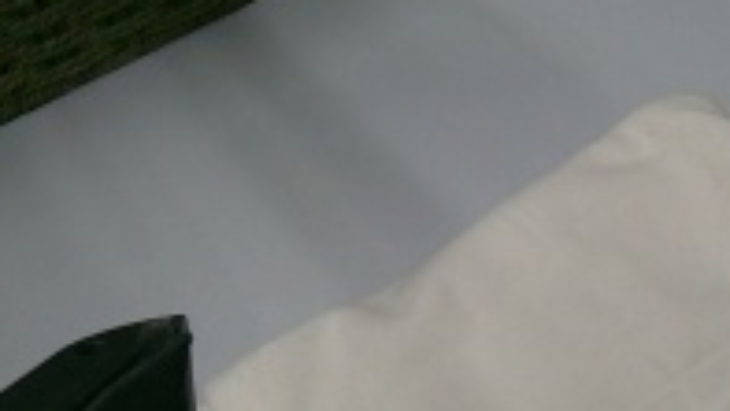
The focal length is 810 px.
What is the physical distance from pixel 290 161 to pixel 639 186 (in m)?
0.14

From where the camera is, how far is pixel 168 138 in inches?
14.08

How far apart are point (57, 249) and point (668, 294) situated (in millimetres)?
228

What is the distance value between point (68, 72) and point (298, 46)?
100mm

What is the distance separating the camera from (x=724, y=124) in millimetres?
244

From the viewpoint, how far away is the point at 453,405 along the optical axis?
8.47 inches

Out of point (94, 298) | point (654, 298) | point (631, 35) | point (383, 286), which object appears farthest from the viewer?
point (631, 35)

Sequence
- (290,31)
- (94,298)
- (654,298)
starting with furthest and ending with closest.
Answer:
1. (290,31)
2. (94,298)
3. (654,298)

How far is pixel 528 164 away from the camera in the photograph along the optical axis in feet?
0.99

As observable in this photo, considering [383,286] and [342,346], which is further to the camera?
[383,286]

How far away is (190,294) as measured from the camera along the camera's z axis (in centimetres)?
29.7

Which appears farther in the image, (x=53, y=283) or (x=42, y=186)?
(x=42, y=186)

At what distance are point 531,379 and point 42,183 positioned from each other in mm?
231

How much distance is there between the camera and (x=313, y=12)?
0.40 meters

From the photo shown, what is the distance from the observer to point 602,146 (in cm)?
26.1

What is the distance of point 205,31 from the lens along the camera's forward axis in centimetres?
40.5

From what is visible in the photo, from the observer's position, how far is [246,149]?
34.2 centimetres

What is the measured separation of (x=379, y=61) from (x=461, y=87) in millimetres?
43

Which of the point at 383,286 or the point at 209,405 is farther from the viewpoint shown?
the point at 383,286

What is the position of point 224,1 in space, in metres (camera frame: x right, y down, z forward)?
(-0.063, -0.094, 0.404)

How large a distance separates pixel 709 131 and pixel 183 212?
197 millimetres

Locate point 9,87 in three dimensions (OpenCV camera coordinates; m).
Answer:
(-0.148, -0.049, 0.378)

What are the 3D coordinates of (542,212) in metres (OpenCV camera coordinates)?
(0.055, 0.002, 0.246)
